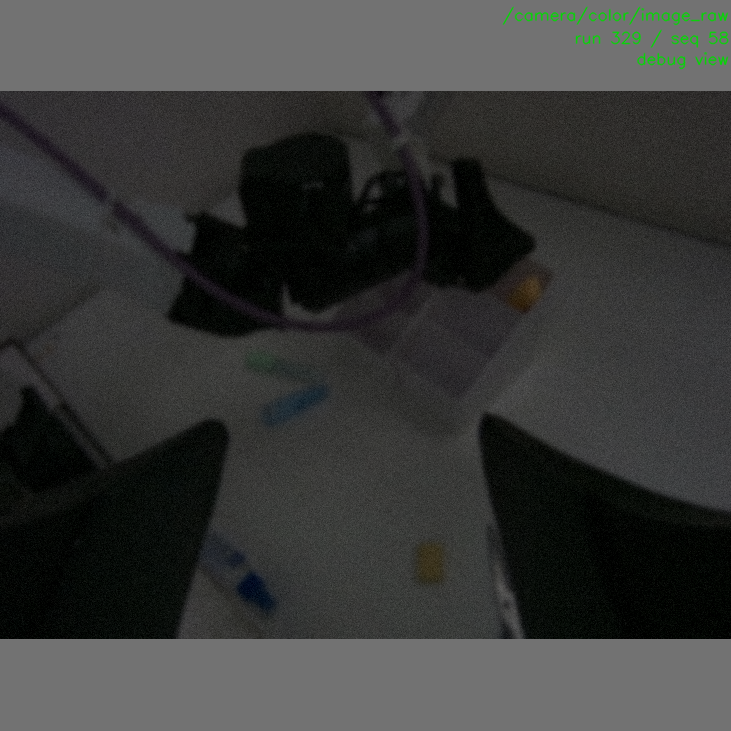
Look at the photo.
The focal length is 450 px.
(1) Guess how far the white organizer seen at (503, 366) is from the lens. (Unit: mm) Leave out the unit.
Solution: 456
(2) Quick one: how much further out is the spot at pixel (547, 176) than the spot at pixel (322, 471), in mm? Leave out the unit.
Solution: 203
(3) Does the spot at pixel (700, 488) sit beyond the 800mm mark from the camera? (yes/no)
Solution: No.
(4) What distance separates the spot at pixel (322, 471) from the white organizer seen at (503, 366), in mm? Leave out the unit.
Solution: 223
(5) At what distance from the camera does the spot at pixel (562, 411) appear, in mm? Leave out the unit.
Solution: 487
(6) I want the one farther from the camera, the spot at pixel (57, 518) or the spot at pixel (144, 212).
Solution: spot at pixel (144, 212)
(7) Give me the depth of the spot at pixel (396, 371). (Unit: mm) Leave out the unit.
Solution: 506
